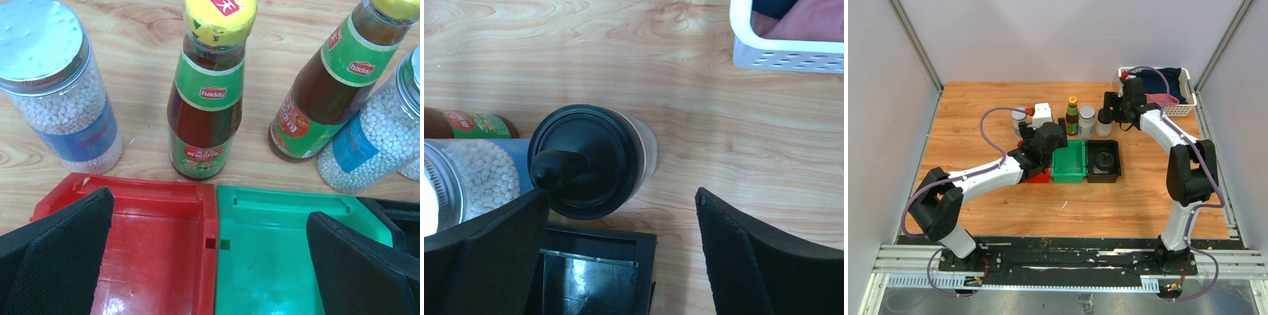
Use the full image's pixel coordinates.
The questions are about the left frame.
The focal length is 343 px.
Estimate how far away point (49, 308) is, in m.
0.093
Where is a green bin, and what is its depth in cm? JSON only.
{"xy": [280, 257], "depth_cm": 30.2}
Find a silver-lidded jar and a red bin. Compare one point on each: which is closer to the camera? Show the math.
Silver-lidded jar: at (47, 84), depth ~ 18.0 cm
Red bin: at (146, 250), depth ~ 29.5 cm
Comparison: 18.0 < 29.5
Closer: silver-lidded jar
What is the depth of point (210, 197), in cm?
26.1
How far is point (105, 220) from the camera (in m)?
0.143
